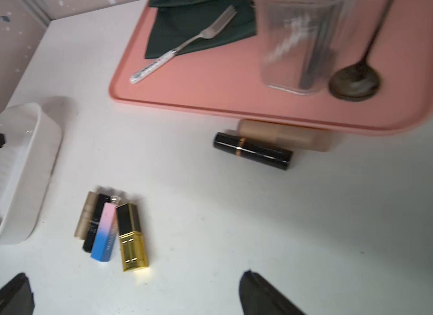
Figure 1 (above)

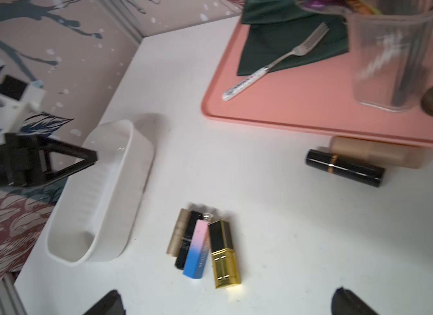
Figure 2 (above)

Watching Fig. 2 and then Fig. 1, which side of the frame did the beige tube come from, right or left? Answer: right
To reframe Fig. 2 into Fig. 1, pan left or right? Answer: right
